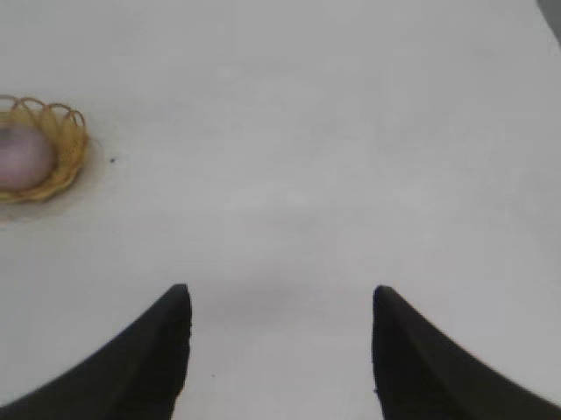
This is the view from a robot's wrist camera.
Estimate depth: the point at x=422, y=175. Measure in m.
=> 0.396 m
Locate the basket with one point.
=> x=66, y=131
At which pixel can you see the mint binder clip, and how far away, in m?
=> not in view
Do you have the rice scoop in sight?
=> no
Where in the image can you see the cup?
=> not visible
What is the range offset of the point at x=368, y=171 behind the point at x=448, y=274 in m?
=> 0.061 m
